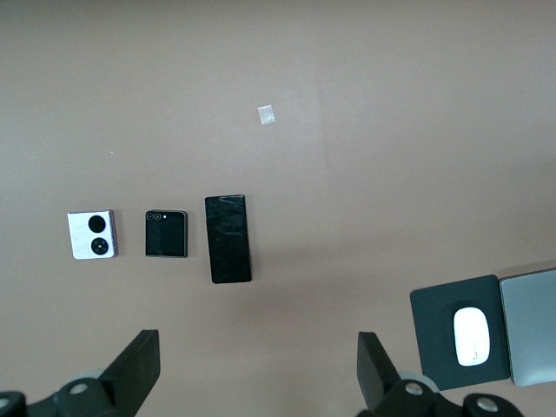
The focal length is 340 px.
> If I'm looking through this camera, how far away is the spot at (527, 372)?
Estimated at 0.623m.
> Measure the spot at (464, 257) to the spot at (527, 372), straight line.
Roughly 0.253m.
> 0.25m: is the spot at (464, 257) farther than that from the camera?
yes
